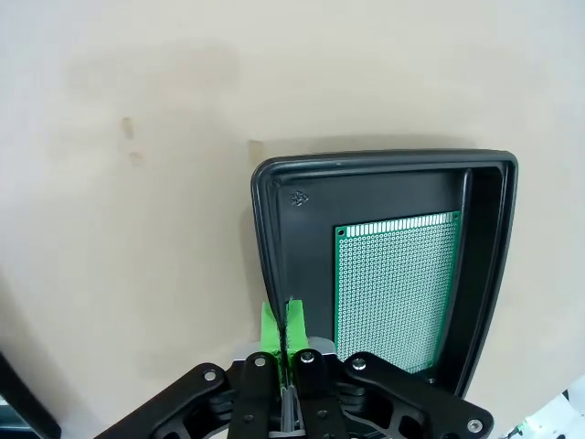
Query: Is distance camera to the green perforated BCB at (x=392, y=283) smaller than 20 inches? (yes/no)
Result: yes
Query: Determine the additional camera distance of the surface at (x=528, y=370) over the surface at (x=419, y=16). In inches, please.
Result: About 5.3 inches further away.
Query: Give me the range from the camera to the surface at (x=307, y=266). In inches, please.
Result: The surface at (x=307, y=266) sits about 6.1 inches away.
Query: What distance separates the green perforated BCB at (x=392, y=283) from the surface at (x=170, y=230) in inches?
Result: I'd say 4.5 inches.
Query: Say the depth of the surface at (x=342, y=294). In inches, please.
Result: Close to 6.5 inches.
